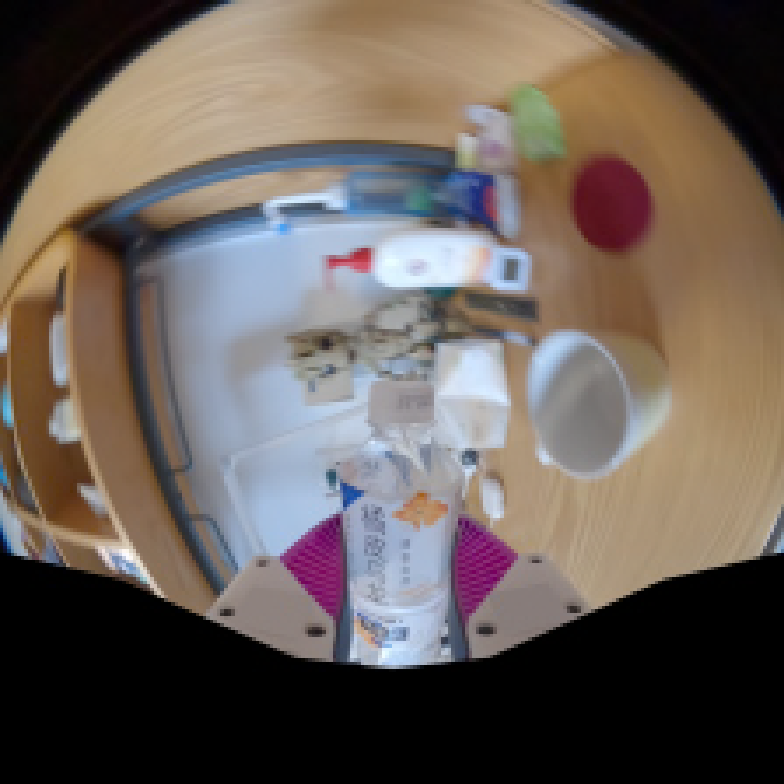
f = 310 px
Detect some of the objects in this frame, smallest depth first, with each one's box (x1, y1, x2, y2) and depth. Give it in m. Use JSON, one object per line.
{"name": "white mug", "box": [528, 329, 672, 480], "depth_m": 0.198}
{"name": "small white plastic object", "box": [455, 133, 480, 172], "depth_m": 0.277}
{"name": "small white plastic object", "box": [371, 228, 532, 290], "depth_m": 0.294}
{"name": "small white plastic object", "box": [262, 182, 346, 234], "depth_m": 0.316}
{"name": "white paper box", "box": [434, 340, 511, 452], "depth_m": 0.343}
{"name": "small white plastic object", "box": [480, 476, 504, 528], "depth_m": 0.392}

